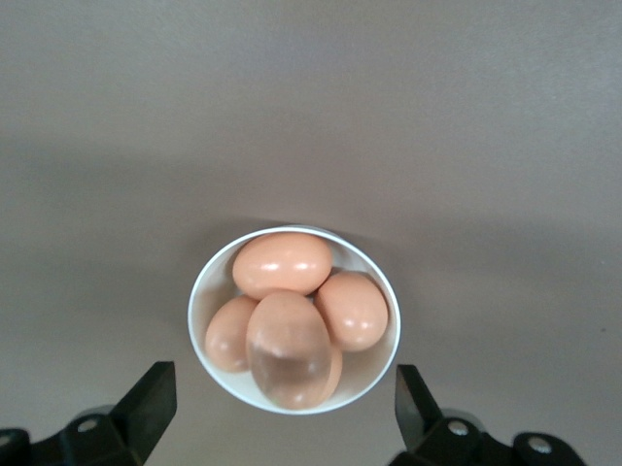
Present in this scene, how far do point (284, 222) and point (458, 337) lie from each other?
0.472 ft

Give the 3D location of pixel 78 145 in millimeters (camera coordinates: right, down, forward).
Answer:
(-148, -56, 235)

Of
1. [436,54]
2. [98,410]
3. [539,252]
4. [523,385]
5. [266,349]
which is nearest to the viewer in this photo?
[266,349]

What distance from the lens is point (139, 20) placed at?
0.695 feet

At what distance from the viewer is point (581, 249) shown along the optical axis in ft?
0.775

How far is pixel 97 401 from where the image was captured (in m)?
0.295

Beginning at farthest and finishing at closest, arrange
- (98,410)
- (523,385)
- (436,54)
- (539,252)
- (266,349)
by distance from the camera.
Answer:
(98,410) > (523,385) > (539,252) > (436,54) > (266,349)

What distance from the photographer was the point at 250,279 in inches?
8.34

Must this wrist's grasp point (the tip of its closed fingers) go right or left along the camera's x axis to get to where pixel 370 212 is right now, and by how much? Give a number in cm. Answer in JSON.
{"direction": "right", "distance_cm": 4.7}

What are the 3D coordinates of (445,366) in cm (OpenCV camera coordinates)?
(9.4, 9.4, 26.7)

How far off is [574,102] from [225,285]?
231 millimetres

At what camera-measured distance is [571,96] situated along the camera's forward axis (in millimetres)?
211

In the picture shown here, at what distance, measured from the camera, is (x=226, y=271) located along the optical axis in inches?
8.91

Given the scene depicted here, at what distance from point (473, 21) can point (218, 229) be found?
0.631 feet

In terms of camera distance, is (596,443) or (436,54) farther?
(596,443)

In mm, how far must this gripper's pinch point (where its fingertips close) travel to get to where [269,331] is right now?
30

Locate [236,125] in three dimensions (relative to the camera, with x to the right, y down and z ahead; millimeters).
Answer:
(-46, -66, 226)

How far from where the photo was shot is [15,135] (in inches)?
9.28

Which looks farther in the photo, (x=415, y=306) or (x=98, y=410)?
(x=98, y=410)

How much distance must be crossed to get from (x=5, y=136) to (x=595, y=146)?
1.184 feet

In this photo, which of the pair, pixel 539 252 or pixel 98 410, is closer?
pixel 539 252

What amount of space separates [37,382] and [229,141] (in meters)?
0.248

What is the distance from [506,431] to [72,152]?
363mm

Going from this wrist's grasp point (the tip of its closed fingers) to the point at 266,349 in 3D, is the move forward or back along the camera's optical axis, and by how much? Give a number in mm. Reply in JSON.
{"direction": "forward", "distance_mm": 23}

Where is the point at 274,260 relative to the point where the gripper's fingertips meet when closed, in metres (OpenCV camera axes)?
(-0.011, -0.045, 0.044)

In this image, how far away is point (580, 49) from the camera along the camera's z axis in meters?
0.204

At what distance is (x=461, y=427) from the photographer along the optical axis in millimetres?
102
